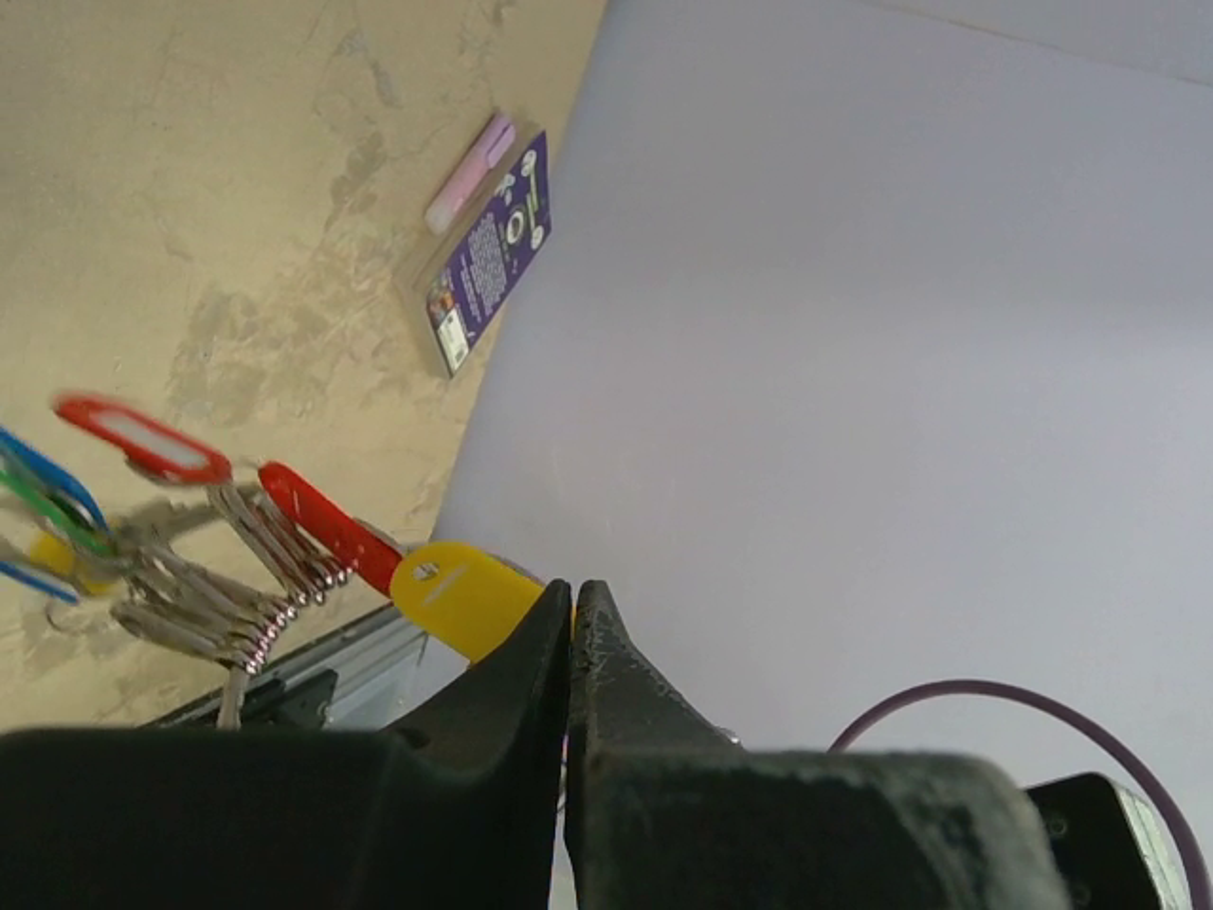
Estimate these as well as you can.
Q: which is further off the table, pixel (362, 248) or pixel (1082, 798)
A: Pixel (1082, 798) is higher.
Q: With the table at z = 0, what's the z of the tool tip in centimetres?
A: I'd estimate 28.8 centimetres.
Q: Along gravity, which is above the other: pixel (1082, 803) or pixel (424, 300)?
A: It's pixel (1082, 803).
